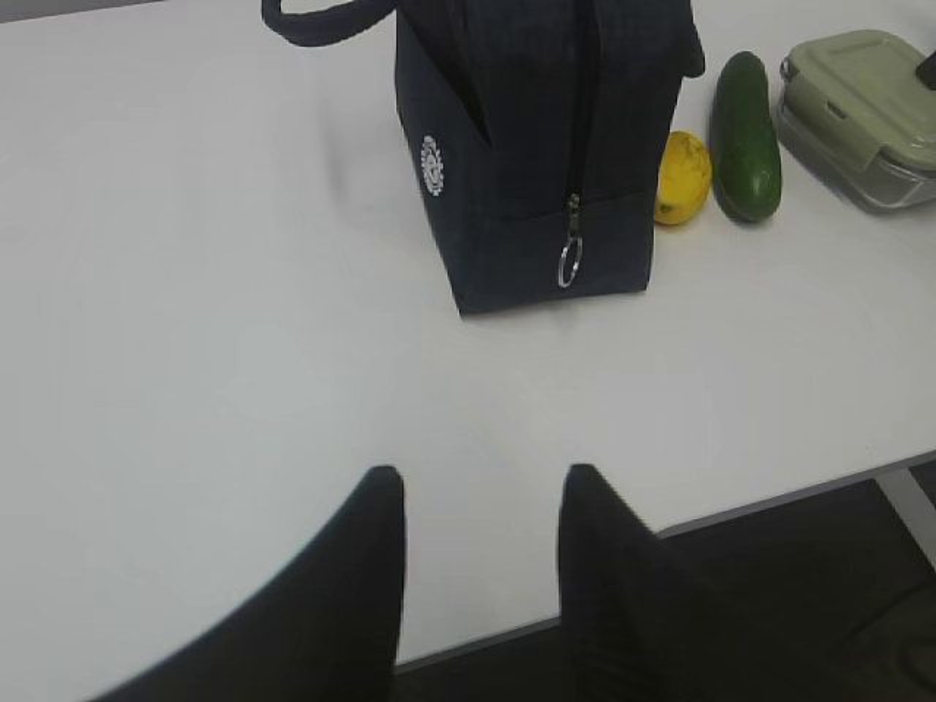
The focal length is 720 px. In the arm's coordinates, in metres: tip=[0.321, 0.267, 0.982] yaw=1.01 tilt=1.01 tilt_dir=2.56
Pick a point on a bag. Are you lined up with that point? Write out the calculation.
Bag: pixel (540, 146)
Going straight down, the gripper lands: below the picture
Offset right in the picture ≈ 0.033 m
Offset up in the picture ≈ 0.219 m
Picture right, in the arm's axes = (cos(yaw), sin(yaw)) = (cos(1.01), sin(1.01)) = (0.532, 0.847)
Picture up, in the arm's axes = (-sin(yaw), cos(yaw)) = (-0.847, 0.532)
Move = offset right * picture right + offset up * picture up = 0.033 * (0.532, 0.847) + 0.219 * (-0.847, 0.532) = (-0.168, 0.144) m
New position = tip + move = (0.321, 0.267) + (-0.168, 0.144) = (0.153, 0.411) m
Distance to move = sqrt((-0.168)^2 + 0.144^2) = 0.221 m
Lined up (within 0.02 m)? 0.221 >= 0.02, so no
